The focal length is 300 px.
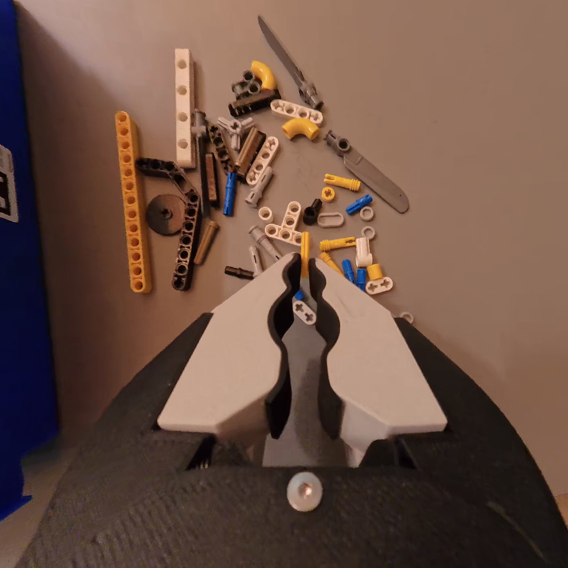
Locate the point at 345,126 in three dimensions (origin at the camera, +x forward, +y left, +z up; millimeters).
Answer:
(178, -38, 95)

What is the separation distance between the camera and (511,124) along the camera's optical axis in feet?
0.556

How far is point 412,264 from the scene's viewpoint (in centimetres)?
16.6

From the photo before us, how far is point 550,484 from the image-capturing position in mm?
148

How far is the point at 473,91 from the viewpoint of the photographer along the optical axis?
0.568ft

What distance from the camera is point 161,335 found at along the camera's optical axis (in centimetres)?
17.3

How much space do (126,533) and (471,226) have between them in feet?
0.632

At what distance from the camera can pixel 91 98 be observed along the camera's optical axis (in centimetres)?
19.1

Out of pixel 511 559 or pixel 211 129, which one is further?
pixel 211 129

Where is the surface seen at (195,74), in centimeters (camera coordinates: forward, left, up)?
(18.8, 5.2, 12.7)

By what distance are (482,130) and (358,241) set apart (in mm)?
104

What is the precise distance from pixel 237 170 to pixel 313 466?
0.564 ft

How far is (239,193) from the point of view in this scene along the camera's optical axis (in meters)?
0.178

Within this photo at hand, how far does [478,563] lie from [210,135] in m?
0.200

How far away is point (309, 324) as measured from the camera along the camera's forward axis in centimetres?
16.7

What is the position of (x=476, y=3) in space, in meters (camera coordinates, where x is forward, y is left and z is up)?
(0.179, -0.121, 0.176)

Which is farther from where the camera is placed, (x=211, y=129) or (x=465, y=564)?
(x=211, y=129)

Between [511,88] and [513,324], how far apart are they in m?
0.143

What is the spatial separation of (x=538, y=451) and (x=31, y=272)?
290 mm

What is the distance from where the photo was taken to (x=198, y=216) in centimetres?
17.1

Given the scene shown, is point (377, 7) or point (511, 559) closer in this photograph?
point (511, 559)
